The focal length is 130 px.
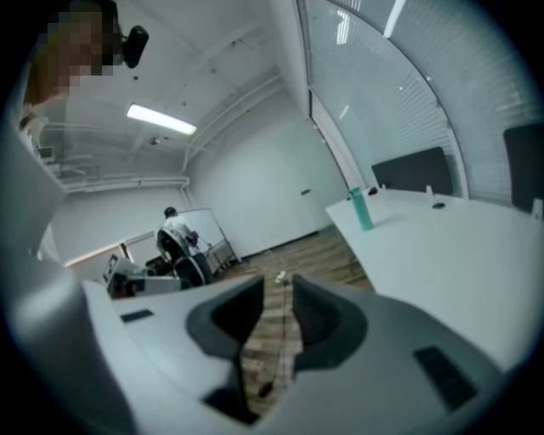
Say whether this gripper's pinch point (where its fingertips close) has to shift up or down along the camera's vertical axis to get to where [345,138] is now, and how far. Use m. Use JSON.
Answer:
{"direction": "up", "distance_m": 0.987}

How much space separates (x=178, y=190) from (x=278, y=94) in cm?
382.7

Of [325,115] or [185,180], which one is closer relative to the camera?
[325,115]

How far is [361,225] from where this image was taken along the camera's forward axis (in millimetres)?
589

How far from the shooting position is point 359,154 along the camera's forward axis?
1.187 m

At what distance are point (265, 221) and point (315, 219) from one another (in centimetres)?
122.6

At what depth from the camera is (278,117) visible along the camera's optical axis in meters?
2.602

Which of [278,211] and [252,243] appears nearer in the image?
[278,211]

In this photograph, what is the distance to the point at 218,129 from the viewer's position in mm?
2648

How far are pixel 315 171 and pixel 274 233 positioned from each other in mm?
1730

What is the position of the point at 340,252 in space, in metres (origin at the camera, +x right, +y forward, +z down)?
(0.999, 1.768, 0.588)

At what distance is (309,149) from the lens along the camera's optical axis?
235.0cm

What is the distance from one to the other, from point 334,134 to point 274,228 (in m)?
2.537

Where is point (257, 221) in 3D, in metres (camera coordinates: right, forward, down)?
(-0.419, 3.220, 0.186)

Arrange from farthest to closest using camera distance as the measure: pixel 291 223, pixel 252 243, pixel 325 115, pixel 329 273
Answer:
1. pixel 252 243
2. pixel 291 223
3. pixel 325 115
4. pixel 329 273

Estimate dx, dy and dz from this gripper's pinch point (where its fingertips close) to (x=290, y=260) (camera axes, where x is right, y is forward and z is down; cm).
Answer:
(30.5, 221.0, 82.4)

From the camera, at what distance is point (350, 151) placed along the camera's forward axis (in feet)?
4.510

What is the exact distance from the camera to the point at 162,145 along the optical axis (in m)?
2.445

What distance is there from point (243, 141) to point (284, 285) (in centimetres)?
326.0

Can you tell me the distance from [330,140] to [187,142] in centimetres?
355.4

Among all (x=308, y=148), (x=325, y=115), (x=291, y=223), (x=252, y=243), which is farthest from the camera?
(x=252, y=243)

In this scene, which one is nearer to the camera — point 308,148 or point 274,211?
point 308,148

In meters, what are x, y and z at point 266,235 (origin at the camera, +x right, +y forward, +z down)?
(-0.204, 3.230, 0.558)

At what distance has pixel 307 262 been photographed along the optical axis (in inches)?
78.20

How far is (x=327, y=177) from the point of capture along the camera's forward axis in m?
2.367

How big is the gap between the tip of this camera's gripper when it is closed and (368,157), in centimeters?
147.8

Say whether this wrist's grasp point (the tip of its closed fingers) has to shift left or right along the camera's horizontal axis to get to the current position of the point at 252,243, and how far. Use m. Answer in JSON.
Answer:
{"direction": "left", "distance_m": 0.579}
